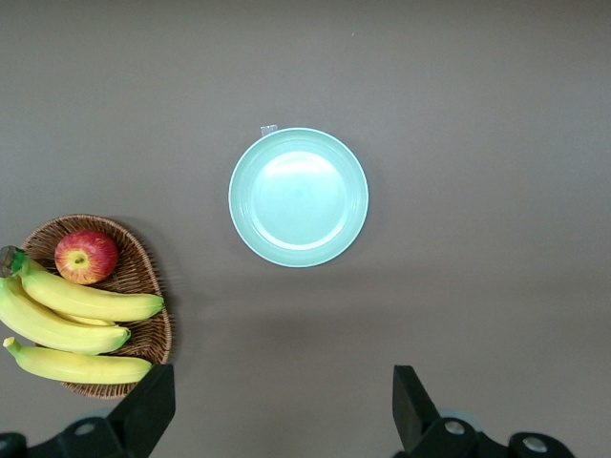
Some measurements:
Q1. Teleop here, how wide is the plate at x=298, y=186 so I can set the jaws? Reply in plain English.
A1. The real-world width of the plate at x=298, y=186 is close to 19.8 centimetres.

Q2. distance camera the wicker basket
Reply in plain English.
A2. The wicker basket has a depth from the camera of 56.4 centimetres.

Q3. Give me the depth of the red apple. Reply in plain English.
A3. Along the camera's viewing axis, the red apple is 49.8 centimetres out.

